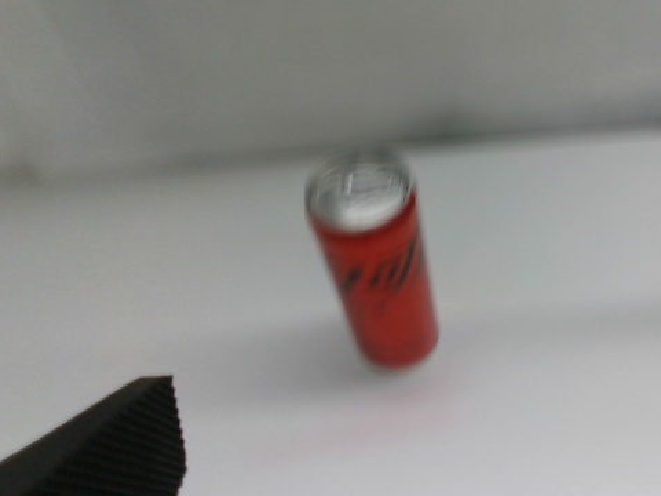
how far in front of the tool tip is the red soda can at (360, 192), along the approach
7.6 inches.
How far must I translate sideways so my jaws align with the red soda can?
1.4 inches left.
